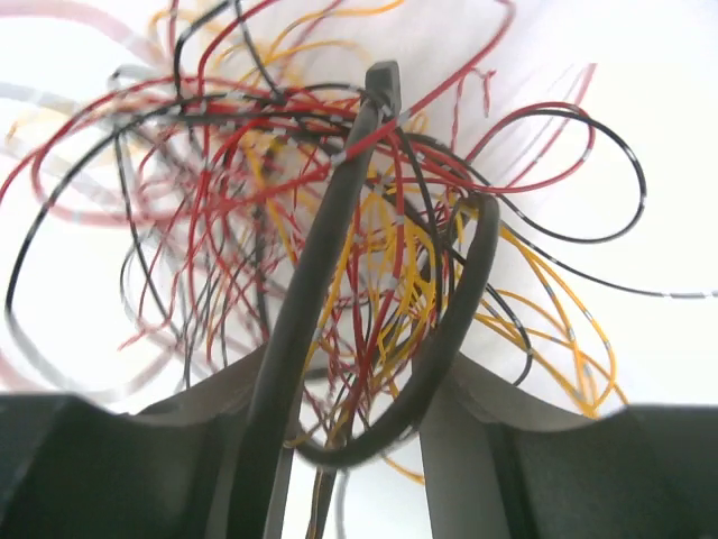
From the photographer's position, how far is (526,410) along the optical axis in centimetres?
7.1

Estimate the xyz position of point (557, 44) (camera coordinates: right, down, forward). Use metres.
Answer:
(0.089, -0.104, 0.204)

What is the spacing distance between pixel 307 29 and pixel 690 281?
22.8 centimetres

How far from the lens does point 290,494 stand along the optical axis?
0.344 ft

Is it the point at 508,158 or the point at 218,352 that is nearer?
the point at 508,158

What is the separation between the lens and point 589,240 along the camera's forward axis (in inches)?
8.54

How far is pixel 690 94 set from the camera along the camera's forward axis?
19.4 centimetres

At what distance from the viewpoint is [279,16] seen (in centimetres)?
23.1

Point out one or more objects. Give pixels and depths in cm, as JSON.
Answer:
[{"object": "thicker black lead", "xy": [320, 271], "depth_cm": 9.3}]

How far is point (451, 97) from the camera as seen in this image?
220 millimetres

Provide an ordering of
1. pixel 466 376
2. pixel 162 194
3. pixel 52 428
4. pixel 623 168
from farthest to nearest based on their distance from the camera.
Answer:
pixel 162 194 > pixel 623 168 > pixel 466 376 > pixel 52 428

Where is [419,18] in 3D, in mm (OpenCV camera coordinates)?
(27, -123, 216)

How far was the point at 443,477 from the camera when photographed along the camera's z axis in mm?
83

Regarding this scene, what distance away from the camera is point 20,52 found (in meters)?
0.276

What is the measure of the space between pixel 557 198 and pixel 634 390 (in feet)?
0.358

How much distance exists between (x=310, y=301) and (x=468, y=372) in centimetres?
3.7

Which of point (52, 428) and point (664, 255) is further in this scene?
point (664, 255)

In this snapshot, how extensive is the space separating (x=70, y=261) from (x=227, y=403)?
297 millimetres
